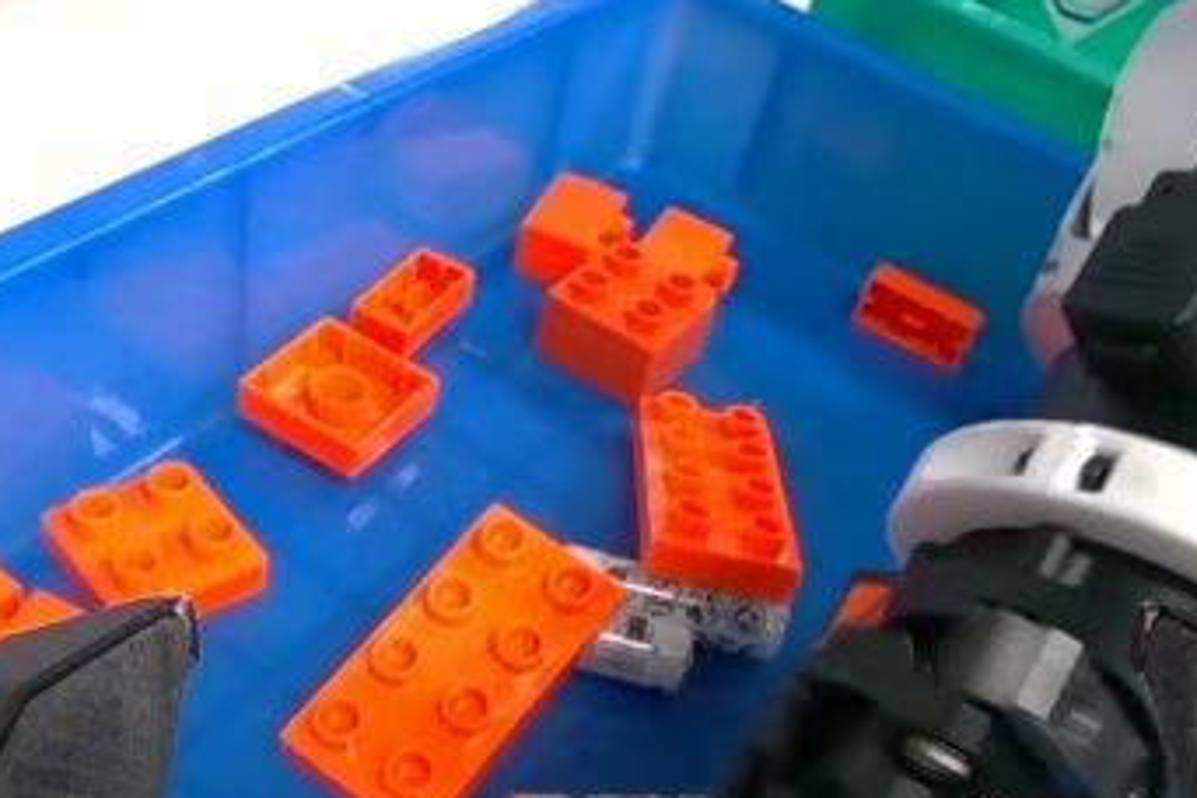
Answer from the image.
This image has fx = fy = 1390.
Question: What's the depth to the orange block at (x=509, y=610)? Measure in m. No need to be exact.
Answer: It's roughly 0.25 m from the lens.

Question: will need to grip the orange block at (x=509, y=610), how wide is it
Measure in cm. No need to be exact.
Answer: It measures about 3 cm.

